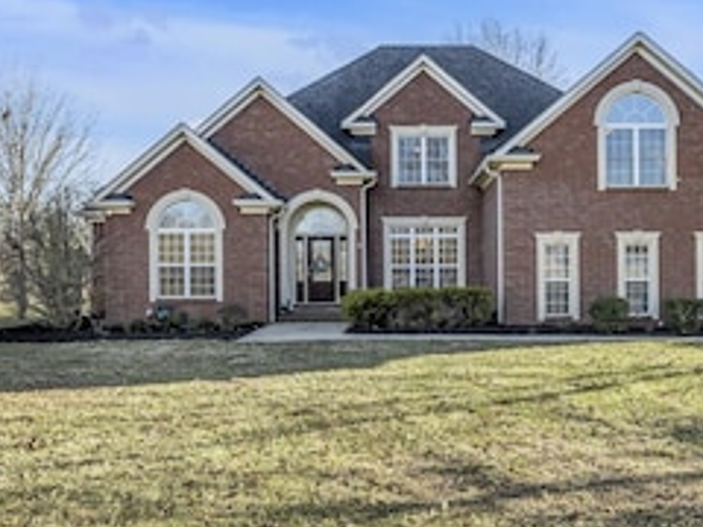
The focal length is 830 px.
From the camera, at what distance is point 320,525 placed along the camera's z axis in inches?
218

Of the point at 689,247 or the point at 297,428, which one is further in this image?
the point at 689,247

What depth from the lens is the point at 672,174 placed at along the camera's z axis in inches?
813

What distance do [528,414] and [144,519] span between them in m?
4.65

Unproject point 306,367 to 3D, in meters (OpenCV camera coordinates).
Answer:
(-0.66, 1.64, 13.04)

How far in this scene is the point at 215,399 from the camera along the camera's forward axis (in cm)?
1029

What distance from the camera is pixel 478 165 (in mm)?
23400

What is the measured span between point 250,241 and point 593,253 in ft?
29.2

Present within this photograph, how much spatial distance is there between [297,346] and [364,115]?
392 inches

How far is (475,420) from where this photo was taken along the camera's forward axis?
8.70 metres

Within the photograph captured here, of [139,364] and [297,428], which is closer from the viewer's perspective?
[297,428]

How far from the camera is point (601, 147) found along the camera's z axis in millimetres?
20827

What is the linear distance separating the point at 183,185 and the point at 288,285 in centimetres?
394

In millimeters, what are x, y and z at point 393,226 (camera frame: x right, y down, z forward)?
(1292, -1014, 23514)

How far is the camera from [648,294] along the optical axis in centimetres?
2068

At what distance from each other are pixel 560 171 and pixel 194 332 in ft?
32.9

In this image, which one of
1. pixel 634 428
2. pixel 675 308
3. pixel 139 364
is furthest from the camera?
pixel 675 308

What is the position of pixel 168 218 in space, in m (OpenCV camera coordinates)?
(-4.69, -1.16, 22.33)

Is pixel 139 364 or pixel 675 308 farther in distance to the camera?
pixel 675 308

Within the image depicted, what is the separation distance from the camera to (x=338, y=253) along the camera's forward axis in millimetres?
23711

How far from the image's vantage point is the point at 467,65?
26964 mm

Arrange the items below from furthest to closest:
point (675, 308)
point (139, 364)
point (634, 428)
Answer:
1. point (675, 308)
2. point (139, 364)
3. point (634, 428)

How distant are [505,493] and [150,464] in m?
3.07
